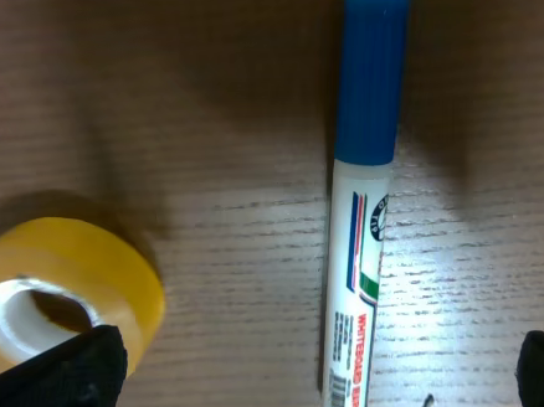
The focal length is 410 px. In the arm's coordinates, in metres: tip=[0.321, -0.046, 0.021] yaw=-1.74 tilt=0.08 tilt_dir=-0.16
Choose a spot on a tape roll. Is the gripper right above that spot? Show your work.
Tape roll: at (56, 258)
Where the gripper would land: (315, 275)
Gap right in the image: about -0.069 m
Gap up in the image: about 0.014 m
Image right, in the arm's axes = (cos(yaw), sin(yaw)) = (cos(-1.74), sin(-1.74)) = (-0.168, -0.986)
Image up, in the arm's axes = (-sin(yaw), cos(yaw)) = (0.986, -0.168)
Move = gap right * image right + gap up * image up = -0.069 * (-0.168, -0.986) + 0.014 * (0.986, -0.168) = (0.025, 0.066) m
New position = tip + move = (0.321, -0.046) + (0.025, 0.066) = (0.346, 0.020) m
Length of the move = sqrt(0.025^2 + 0.066^2) = 0.071 m
Lined up (within 0.02 m)? 0.071 >= 0.02, so no
